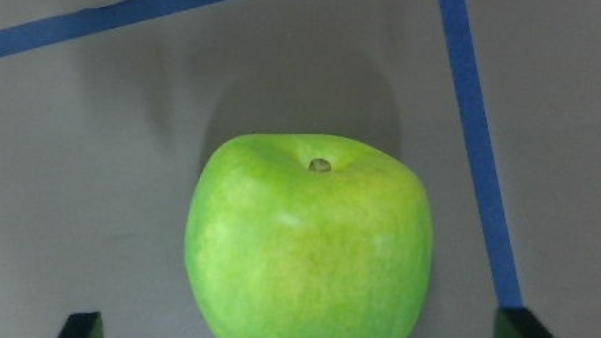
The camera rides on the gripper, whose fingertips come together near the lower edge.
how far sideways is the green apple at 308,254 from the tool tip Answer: 5 mm right, roughly.
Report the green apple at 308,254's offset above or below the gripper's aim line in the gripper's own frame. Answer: Jog 10 mm up.
